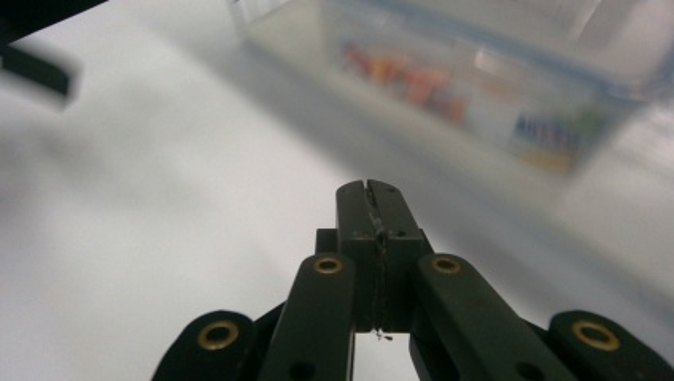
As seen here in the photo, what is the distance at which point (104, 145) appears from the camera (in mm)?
252

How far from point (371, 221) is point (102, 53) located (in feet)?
1.142

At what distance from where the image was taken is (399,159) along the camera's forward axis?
0.227m

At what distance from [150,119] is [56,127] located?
0.245 ft

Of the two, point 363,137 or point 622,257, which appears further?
point 363,137

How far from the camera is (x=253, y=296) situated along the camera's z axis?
18.4cm

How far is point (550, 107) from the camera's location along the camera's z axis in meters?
0.225

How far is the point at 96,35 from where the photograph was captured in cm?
33.2

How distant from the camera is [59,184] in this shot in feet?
0.769

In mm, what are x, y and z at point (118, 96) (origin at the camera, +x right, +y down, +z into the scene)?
(-179, -77, 281)

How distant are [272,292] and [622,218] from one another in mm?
186

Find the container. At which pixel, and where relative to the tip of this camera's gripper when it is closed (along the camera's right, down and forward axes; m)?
(509, 88), offset (0.111, -0.077, 0.125)

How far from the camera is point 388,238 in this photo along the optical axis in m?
0.077

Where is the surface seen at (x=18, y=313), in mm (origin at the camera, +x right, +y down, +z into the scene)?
(-173, 67, 187)

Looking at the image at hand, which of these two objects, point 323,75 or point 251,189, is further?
point 323,75

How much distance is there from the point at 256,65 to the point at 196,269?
0.179 meters

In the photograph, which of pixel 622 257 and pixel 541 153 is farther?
pixel 541 153

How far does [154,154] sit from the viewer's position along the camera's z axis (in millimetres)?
244
